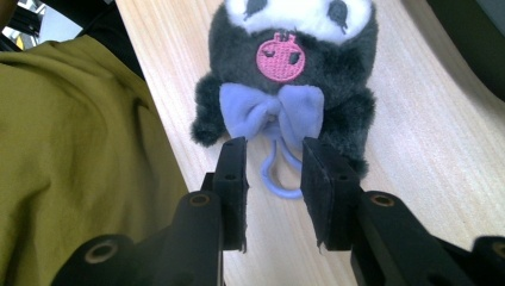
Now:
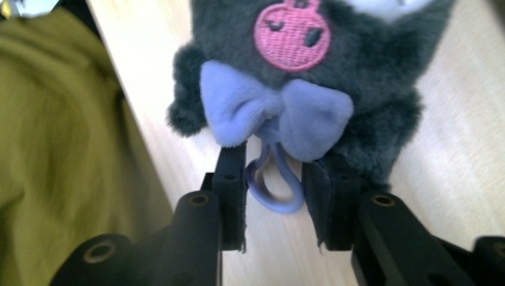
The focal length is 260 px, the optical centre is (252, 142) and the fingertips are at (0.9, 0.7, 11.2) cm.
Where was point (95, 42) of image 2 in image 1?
[116, 61]
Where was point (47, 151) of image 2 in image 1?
[71, 149]
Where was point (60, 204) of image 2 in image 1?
[79, 195]
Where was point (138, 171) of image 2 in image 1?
[150, 164]
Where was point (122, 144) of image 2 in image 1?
[137, 141]
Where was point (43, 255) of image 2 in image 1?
[61, 242]
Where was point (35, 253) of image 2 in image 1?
[53, 240]
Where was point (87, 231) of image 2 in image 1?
[101, 221]
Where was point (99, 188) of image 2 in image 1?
[114, 181]
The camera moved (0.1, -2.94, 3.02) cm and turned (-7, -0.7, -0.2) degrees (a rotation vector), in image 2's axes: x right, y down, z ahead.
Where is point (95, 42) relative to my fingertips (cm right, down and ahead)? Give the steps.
Match in image 1: (116, 61)
Lens distortion: small
Corrected for the turn = (116, 61) rotated by (7, 0.7, 0.2) degrees = (114, 25)
Parallax in x = 114 - 95 = 19 px
Pixels from centre = 114 - 252 = -138 px
Depth = (focal length · move right - pixels from centre · move ahead) / parallax = (260 · 0.1 - (-138) · 3.02) / 19 = (26 - (-416.76)) / 19 = 442.76 / 19 = 23.3 cm
Right of the camera ≈ -14.2 cm
Down from the camera ≈ -9.1 cm
From the fingertips = (right, down, depth) - fingertips = (-14.2, -9.1, 23.3) - (0.9, 0.7, 11.2) = (-15.1, -9.8, 12.1) cm
Between the fingers? no
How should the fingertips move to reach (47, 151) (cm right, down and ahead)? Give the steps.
Match in image 1: (71, 149)
Lens distortion: small
Corrected for the turn = (71, 149) rotated by (7, 0.7, 0.2) degrees = (75, 117)
Parallax in y = 117 - 151 = -34 px
Pixels from centre = 117 - 142 = -25 px
Depth = (focal length · move down - pixels from centre · move ahead) / parallax = (260 · (-2.94) - (-25) · 3.02) / (-34) = (-764.4 - (-75.5)) / (-34) = -688.9 / (-34) = 20.3 cm
Right of the camera ≈ -16.2 cm
Down from the camera ≈ 0.7 cm
From the fingertips = (right, down, depth) - fingertips = (-16.2, 0.7, 20.3) - (0.9, 0.7, 11.2) = (-17.1, 0.0, 9.1) cm
Between the fingers? no
